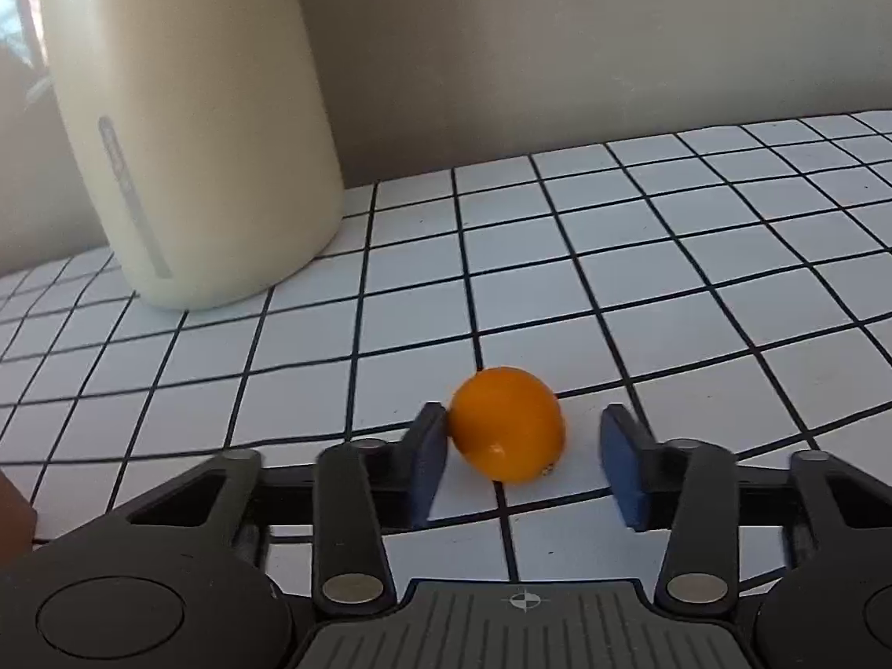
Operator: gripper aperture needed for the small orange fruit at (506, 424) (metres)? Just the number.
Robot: 0.032
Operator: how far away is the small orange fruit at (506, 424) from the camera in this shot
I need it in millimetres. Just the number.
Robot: 144
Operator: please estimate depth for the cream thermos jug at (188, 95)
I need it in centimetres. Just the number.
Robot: 20.5
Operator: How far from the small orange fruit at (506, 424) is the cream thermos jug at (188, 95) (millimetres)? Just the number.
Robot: 185
